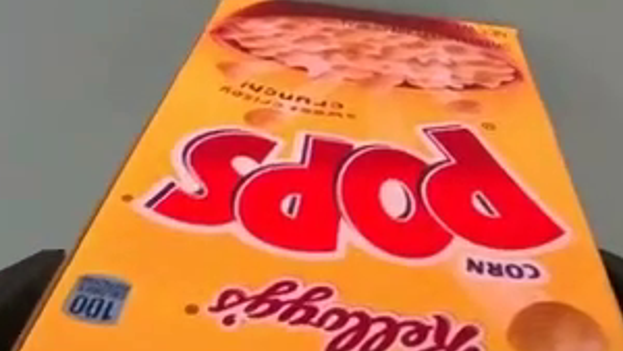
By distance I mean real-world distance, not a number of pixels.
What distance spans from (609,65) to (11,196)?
0.594ft

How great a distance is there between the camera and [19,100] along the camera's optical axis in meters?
0.193

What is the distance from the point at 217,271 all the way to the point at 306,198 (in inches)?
0.80

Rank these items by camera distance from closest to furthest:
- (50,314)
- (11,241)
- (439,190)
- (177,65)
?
(50,314)
(439,190)
(177,65)
(11,241)

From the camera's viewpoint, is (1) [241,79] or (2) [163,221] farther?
(1) [241,79]

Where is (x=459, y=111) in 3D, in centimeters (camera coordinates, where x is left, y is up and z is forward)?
(-2.7, 1.2, 12.8)

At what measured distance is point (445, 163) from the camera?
11.1 centimetres

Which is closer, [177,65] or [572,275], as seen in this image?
[572,275]

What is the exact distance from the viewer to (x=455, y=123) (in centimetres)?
12.3

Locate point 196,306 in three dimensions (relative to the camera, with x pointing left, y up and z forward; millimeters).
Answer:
(13, -15, 77)

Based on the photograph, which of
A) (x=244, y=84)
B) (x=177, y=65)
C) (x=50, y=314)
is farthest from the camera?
(x=177, y=65)

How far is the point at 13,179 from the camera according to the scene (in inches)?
8.28

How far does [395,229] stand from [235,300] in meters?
0.026

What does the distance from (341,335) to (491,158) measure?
0.163ft

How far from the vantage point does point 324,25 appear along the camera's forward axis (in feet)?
0.516

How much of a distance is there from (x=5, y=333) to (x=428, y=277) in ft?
0.175

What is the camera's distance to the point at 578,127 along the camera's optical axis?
189 millimetres

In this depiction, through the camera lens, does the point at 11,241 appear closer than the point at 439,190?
No

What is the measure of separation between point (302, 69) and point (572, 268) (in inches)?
2.59

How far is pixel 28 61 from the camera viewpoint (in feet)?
0.608

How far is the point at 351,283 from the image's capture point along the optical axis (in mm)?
84

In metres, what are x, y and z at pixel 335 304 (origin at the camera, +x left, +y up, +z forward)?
(-0.003, -0.015, 0.081)

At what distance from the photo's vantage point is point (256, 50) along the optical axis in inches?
5.54
